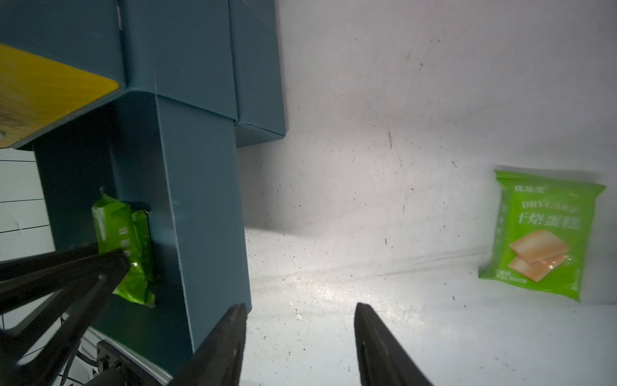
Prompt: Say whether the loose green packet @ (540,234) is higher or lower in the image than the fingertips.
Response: Higher.

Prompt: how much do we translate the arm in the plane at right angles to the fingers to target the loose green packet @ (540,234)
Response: 15.8 cm right, 0.1 cm up.

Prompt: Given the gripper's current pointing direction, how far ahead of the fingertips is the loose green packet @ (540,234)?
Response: Around 5.6 cm.

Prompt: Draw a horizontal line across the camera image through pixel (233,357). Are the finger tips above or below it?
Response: Above.

